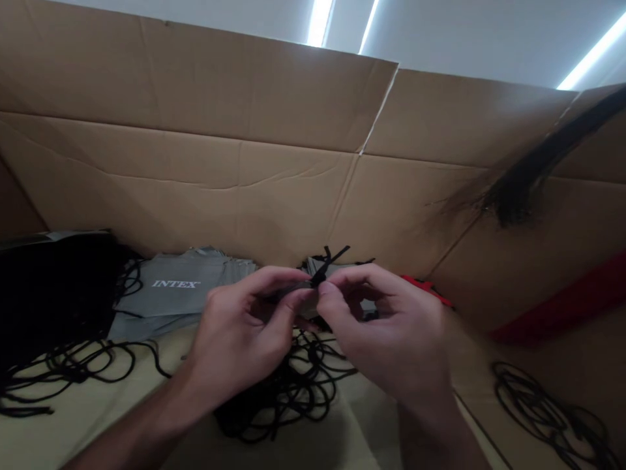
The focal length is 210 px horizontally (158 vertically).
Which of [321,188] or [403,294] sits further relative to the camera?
[321,188]

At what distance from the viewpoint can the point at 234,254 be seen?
56.6cm

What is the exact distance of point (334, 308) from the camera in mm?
158

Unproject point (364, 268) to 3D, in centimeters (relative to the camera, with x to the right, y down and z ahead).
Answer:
(4.0, 3.6, 17.8)

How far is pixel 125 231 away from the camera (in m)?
0.463

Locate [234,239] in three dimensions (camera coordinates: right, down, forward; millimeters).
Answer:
(-215, 15, 535)

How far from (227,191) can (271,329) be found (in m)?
0.411

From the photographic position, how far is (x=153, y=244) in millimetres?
498

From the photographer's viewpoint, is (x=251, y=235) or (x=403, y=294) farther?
(x=251, y=235)

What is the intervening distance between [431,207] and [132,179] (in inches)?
28.30

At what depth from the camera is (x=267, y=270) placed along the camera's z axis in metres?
0.166

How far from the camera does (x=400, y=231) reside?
2.036ft

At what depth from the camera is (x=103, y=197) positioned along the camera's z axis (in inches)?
15.89

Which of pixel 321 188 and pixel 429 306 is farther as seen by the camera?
pixel 321 188

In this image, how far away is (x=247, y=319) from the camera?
0.469ft

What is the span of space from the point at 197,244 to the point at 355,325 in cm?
51.3

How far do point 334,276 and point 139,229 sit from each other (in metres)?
0.548

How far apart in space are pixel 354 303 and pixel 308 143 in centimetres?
40.5

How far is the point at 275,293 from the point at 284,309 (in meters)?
0.027

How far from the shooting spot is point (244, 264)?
0.518 m

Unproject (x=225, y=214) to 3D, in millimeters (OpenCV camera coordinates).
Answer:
(-220, -69, 488)
